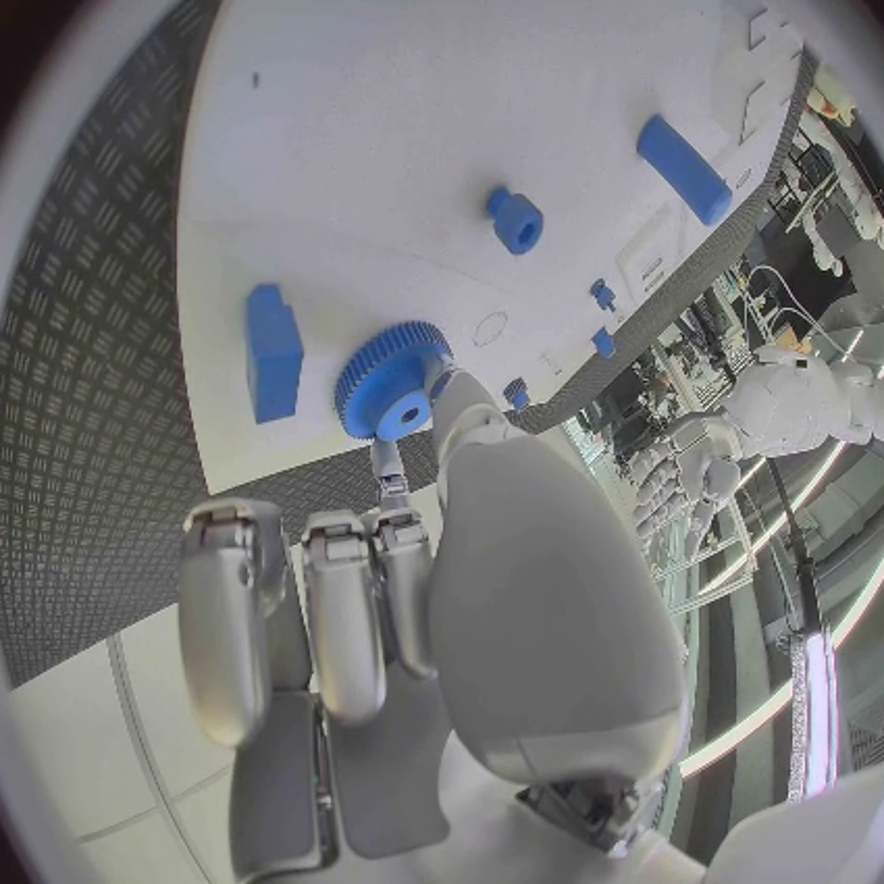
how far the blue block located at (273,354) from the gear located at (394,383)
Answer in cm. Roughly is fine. Close to 6 cm.
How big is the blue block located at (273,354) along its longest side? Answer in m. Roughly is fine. Estimated 0.03 m.
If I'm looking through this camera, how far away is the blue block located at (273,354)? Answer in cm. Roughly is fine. Maybe 5 cm.
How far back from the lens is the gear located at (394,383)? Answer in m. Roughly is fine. Depth: 0.11 m.
